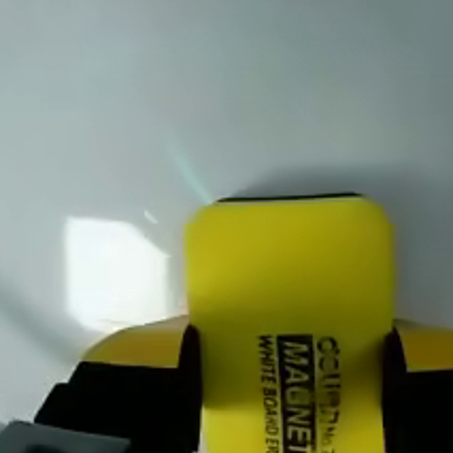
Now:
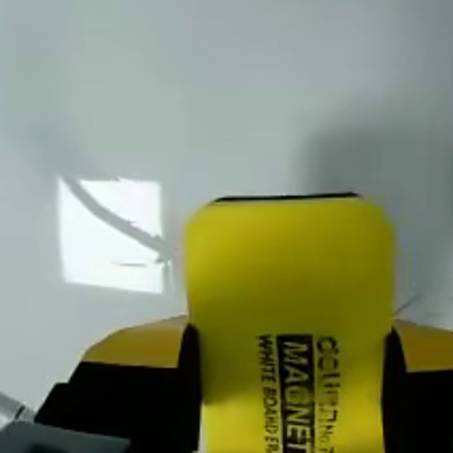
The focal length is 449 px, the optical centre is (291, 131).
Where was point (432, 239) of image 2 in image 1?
hidden
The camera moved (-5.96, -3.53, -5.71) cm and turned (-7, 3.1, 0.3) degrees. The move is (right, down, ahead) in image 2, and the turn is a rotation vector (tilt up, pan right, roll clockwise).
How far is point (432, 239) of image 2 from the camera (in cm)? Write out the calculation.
In image 1: hidden, so can't triangulate
Depth by eye: about 18.6 cm
